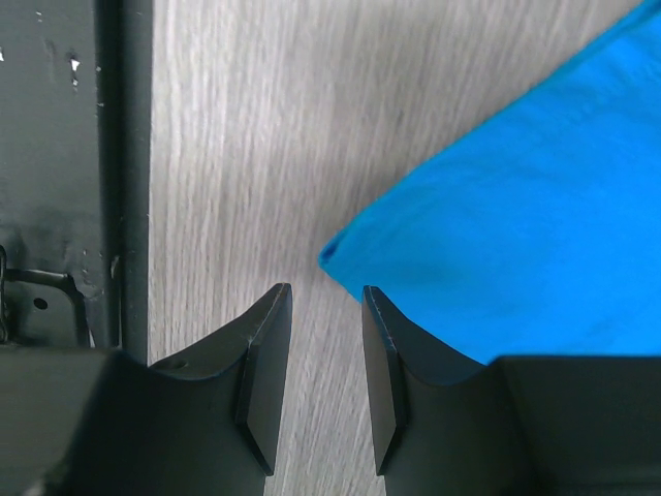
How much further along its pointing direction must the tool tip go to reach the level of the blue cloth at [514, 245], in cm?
I'd say 3.1 cm.

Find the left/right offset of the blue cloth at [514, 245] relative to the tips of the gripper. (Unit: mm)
My estimate is 82 mm to the right.

